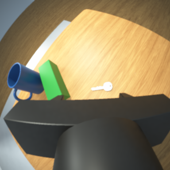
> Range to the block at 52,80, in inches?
10.4in
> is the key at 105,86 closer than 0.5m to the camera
yes
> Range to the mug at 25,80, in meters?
0.245m
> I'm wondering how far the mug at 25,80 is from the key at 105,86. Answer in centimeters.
22.1cm
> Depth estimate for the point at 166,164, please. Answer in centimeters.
62.0cm
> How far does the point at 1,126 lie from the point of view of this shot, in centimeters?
39.3cm
